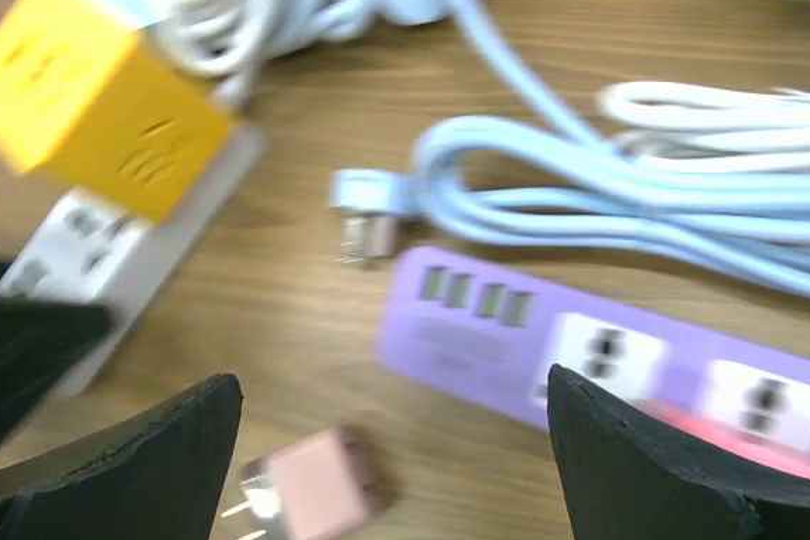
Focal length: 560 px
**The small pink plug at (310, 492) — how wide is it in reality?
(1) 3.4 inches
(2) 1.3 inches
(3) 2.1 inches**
3

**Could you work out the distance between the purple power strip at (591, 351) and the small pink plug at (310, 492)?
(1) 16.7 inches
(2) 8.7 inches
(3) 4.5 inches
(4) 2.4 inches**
3

